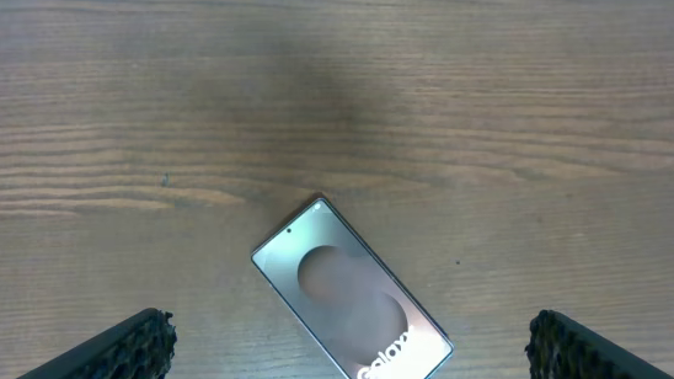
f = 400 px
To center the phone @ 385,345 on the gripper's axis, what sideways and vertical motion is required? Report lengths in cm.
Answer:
2.4 cm to the right; 17.0 cm down
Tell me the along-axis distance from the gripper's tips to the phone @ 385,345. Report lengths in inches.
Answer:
6.1 in
